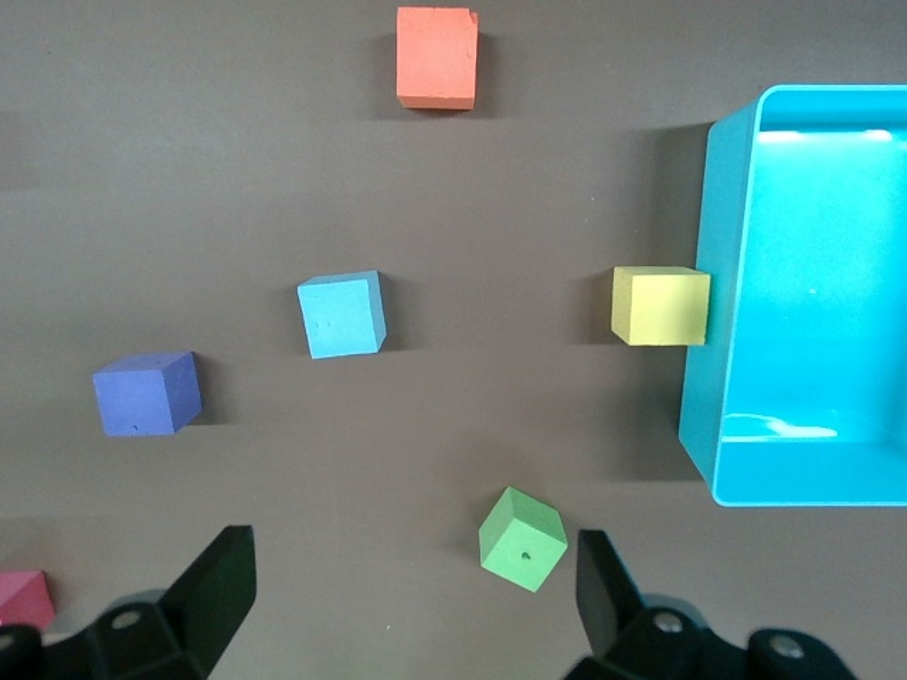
hey, in this photo is the green cube near <520, 537> on the left or right side of the purple cube near <149, 395>?
Answer: right
Which way across the photo must the orange cube near <435, 36> be dragged so that it reaches the purple cube near <149, 395>? Answer right or left.
Answer: left
With respect to the picture, does the purple cube near <149, 395> head down or up to reach the green cube near <520, 537>?
Answer: down
The orange cube near <435, 36> is the goal: which vertical direction on screen gets the purple cube near <149, 395> there?
Answer: up
